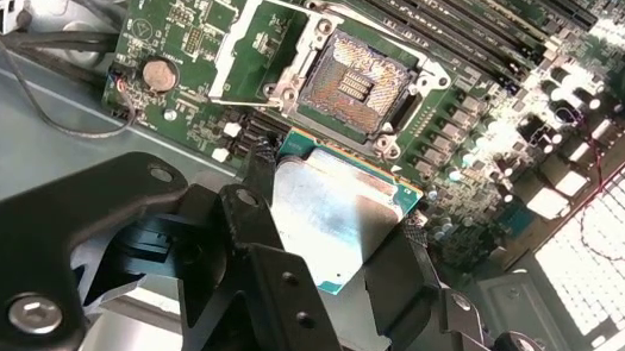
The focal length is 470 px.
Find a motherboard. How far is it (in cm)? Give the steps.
Pixel: (443, 69)
Edge pixels: (111, 108), (612, 108)
Size in the image = 612 - 111 = 501 px
True size: about 32.4 cm
Distance = focal length * true size / size in the image = 470 * 32.4 / 501 = 30.4 cm
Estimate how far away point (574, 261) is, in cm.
29.5
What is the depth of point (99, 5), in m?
0.291
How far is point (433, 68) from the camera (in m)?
0.291
